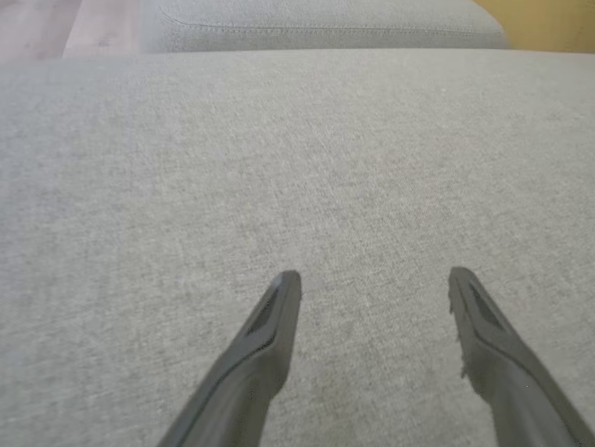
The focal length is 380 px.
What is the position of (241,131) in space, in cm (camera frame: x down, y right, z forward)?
(-4.6, -2.6, 20.2)

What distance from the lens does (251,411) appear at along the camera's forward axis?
7.3 centimetres

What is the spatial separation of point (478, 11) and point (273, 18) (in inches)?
14.74

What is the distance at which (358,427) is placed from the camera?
10.0cm

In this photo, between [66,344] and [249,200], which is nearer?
[66,344]

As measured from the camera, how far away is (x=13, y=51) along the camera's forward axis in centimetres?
127.5

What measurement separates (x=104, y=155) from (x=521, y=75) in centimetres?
29.3

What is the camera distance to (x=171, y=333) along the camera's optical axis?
4.75 inches

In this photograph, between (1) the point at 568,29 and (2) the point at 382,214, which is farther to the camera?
(1) the point at 568,29

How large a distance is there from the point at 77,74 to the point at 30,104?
44 mm

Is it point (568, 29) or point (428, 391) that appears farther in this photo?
point (568, 29)

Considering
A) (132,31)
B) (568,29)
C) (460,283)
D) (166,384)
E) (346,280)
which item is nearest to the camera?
(460,283)

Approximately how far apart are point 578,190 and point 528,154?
0.034m

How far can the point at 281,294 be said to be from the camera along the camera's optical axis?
9.6 centimetres

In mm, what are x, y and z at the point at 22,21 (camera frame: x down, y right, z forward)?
(-677, -915, 1467)

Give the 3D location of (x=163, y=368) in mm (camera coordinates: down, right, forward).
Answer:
(41, -37, 113)

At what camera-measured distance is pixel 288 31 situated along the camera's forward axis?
1.663ft

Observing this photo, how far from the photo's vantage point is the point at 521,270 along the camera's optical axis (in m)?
0.136

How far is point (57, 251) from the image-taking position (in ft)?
0.474

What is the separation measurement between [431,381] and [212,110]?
175 mm

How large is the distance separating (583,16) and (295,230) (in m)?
0.671

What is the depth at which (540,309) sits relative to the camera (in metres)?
0.123

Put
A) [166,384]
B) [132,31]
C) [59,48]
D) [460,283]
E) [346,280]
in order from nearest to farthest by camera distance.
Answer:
[460,283], [166,384], [346,280], [59,48], [132,31]
